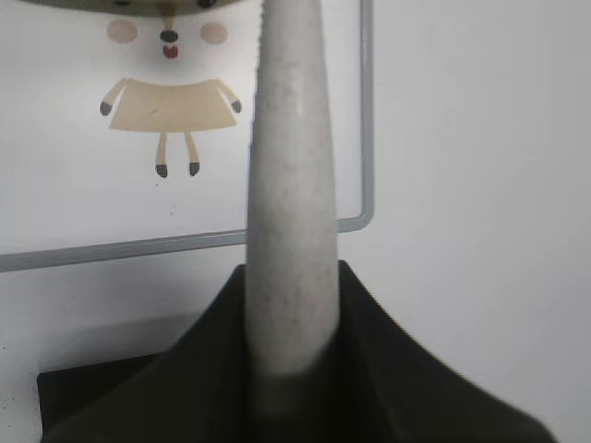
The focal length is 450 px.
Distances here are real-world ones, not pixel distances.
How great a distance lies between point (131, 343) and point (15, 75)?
143mm

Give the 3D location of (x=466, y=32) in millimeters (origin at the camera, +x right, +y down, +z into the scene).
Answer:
(99, -101, 268)

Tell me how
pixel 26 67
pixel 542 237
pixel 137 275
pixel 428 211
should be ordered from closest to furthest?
1. pixel 26 67
2. pixel 137 275
3. pixel 428 211
4. pixel 542 237

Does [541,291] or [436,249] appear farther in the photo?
[541,291]

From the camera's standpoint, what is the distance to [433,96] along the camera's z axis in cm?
26.8

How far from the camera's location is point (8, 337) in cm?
22.5

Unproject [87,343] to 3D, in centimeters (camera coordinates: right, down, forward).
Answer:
(-10.8, 7.2, 23.6)

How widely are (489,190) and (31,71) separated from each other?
26.0cm

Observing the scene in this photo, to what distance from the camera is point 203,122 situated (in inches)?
9.09

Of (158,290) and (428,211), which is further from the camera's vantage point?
(428,211)

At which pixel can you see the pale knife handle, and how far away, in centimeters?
(287, 185), 8.7 centimeters

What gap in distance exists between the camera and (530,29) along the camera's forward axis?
0.278 m

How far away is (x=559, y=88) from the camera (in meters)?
0.288

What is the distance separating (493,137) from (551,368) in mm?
168

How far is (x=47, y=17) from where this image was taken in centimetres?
20.8

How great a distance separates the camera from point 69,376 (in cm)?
23.2

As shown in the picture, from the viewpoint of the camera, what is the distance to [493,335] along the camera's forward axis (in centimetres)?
30.1

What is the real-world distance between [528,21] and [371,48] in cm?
10.7
